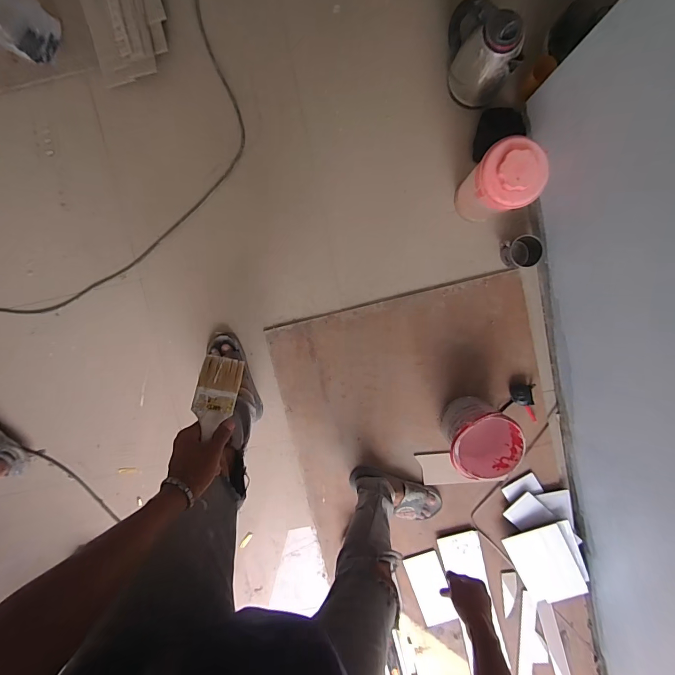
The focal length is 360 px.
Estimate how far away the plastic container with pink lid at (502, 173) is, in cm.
93.8
